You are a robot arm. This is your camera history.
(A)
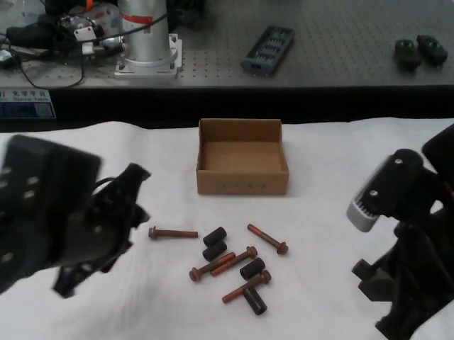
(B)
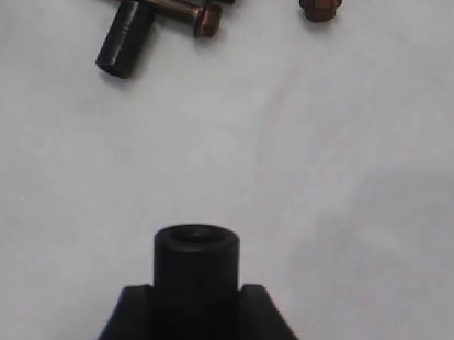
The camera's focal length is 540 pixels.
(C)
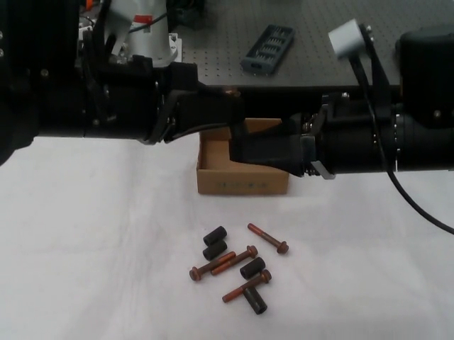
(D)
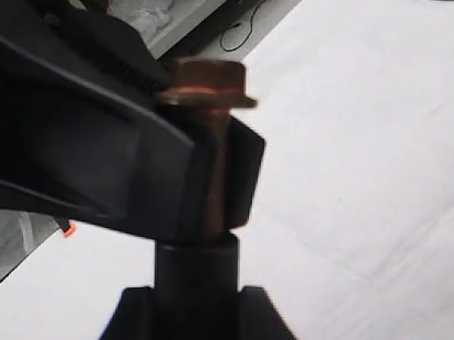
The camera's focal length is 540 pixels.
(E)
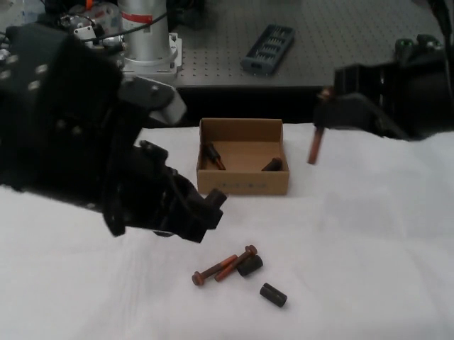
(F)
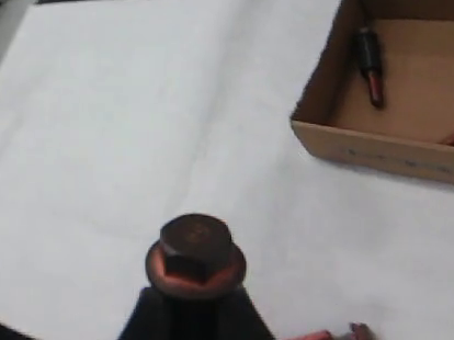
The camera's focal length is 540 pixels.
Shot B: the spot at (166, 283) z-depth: 11 cm
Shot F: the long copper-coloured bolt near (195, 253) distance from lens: 9 cm
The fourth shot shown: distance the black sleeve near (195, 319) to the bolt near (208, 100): 4 cm
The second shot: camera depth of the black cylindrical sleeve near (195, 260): 10 cm
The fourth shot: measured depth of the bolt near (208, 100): 10 cm
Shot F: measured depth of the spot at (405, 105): 43 cm
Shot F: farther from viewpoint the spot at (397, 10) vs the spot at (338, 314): The spot at (397, 10)
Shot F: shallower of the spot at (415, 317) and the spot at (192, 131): The spot at (415, 317)
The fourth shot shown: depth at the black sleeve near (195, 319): 10 cm
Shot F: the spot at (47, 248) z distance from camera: 53 cm
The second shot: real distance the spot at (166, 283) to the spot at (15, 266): 16 cm
